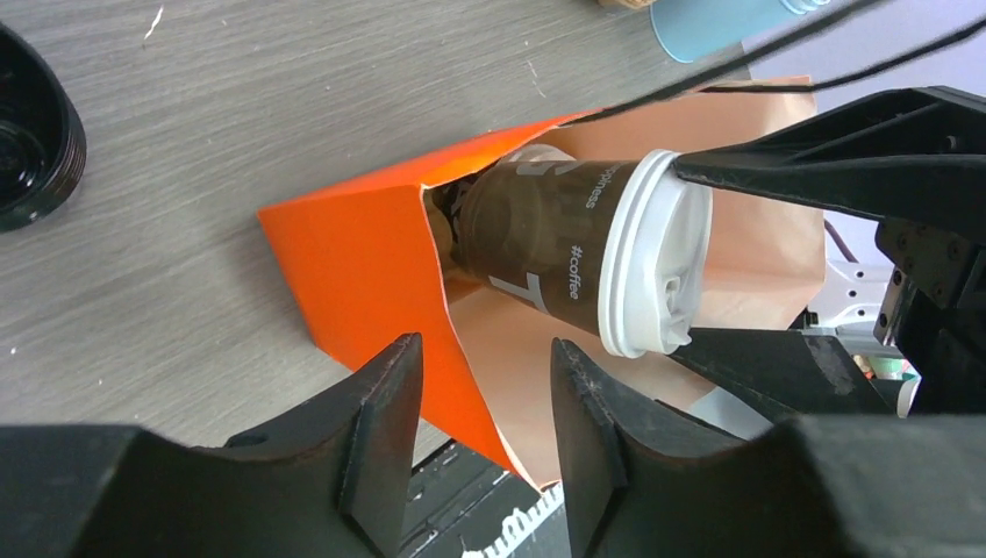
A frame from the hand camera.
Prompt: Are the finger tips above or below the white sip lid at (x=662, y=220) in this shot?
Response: Below

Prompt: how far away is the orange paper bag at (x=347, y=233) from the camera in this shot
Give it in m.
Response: About 0.226 meters

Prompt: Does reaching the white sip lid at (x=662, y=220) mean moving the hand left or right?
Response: Right

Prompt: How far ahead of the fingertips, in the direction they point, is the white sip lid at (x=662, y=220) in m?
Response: About 0.051 meters

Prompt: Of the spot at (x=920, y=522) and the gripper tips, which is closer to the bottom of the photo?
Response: The spot at (x=920, y=522)

